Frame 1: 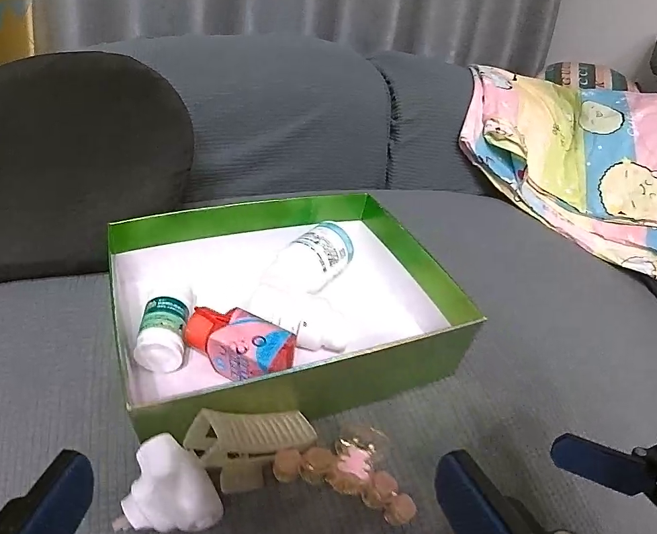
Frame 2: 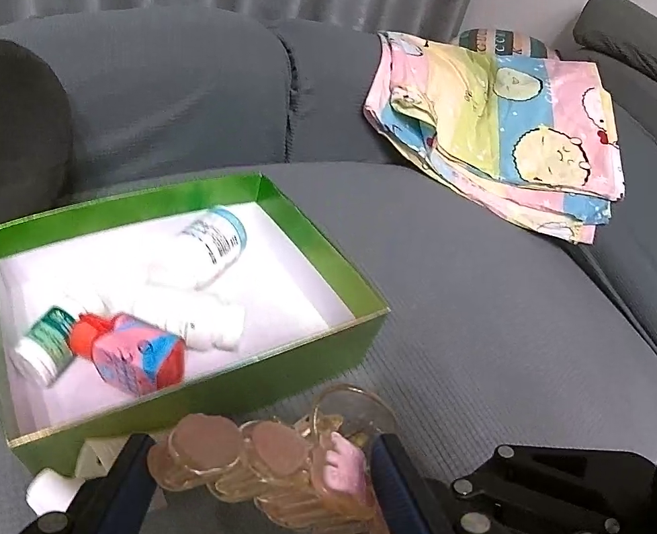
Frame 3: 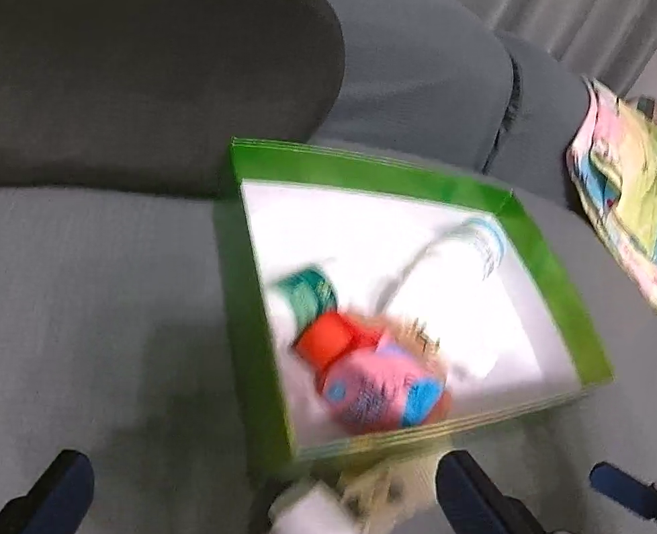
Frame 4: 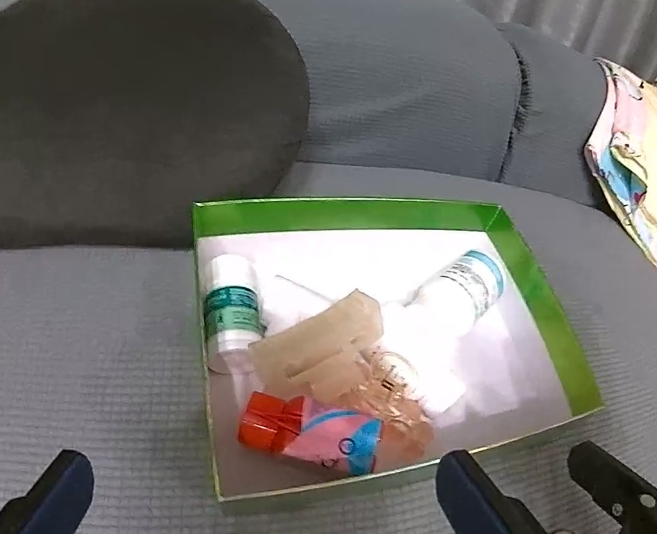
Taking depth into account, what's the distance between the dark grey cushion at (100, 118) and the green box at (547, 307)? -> I'd say 376 millimetres.
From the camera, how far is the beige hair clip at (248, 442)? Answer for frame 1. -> 211 millimetres.
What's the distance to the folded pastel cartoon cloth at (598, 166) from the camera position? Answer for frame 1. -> It's roughly 698 millimetres from the lens.
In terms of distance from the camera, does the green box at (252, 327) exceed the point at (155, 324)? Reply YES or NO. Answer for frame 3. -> NO
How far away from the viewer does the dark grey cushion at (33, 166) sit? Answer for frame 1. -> Depth: 321 millimetres.
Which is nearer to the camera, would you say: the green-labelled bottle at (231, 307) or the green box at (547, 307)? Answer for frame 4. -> That would be the green-labelled bottle.
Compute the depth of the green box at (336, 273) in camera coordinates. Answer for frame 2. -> I'd say 334 millimetres.
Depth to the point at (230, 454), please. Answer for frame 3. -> I'd say 189 millimetres.
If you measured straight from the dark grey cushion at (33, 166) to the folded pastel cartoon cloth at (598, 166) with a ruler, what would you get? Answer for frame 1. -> Looks like 924 millimetres.
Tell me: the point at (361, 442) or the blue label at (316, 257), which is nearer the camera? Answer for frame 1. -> It's the point at (361, 442).
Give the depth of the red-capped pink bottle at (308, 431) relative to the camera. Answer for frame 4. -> It's about 201 millimetres away.
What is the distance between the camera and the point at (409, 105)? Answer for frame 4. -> Around 477 millimetres.
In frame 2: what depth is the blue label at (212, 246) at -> 325 millimetres or so.
